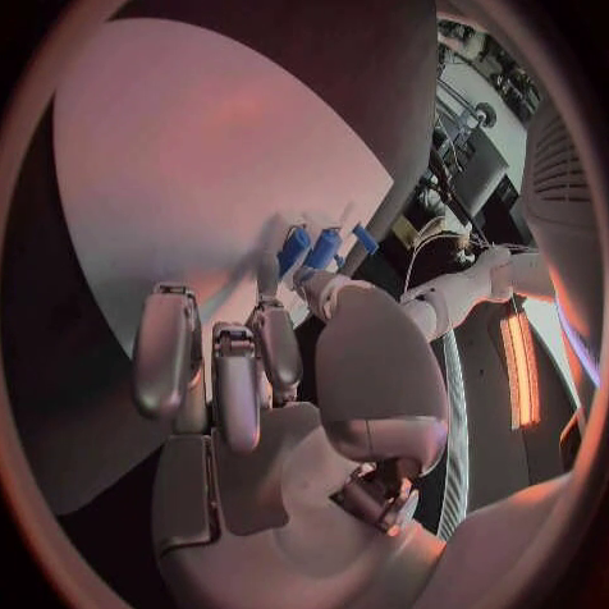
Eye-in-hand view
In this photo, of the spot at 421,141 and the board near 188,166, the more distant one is the spot at 421,141.
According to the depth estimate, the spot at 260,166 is 0.08 meters from the camera.
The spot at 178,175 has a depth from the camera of 0.05 meters.
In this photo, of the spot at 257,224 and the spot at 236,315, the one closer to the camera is the spot at 257,224.
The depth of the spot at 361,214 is 0.25 meters.
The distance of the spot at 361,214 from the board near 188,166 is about 0.25 meters.
